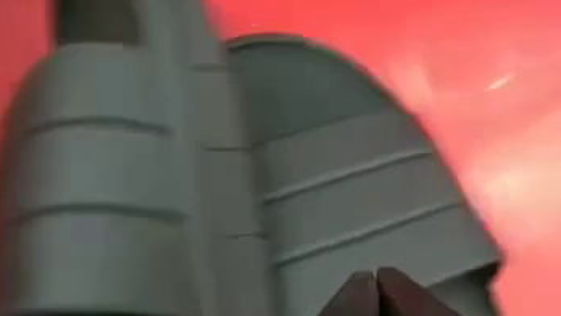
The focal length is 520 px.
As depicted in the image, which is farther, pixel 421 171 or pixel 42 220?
pixel 421 171

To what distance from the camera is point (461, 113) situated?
0.805 feet

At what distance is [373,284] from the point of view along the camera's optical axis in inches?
3.64

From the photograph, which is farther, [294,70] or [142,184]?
[294,70]

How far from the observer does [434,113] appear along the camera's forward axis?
24.4 centimetres

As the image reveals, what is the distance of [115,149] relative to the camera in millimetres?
133

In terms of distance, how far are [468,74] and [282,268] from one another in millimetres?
150

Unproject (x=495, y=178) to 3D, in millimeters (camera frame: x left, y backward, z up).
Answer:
(-101, -237, -9)

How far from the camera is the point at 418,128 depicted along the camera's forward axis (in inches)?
7.53

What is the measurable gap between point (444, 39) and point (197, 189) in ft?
0.555

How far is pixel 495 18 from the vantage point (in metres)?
0.260

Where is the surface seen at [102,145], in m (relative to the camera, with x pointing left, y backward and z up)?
(0.043, -0.133, 0.003)

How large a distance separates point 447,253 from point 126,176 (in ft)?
0.329

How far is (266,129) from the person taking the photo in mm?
186

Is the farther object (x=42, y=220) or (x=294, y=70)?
(x=294, y=70)

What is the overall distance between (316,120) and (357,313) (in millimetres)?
116

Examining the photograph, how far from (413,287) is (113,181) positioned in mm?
77

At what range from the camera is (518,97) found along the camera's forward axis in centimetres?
25.0

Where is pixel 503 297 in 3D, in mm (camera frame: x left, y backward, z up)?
(-100, -220, -62)

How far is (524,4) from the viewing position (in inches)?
10.38

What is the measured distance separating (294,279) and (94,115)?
71 millimetres
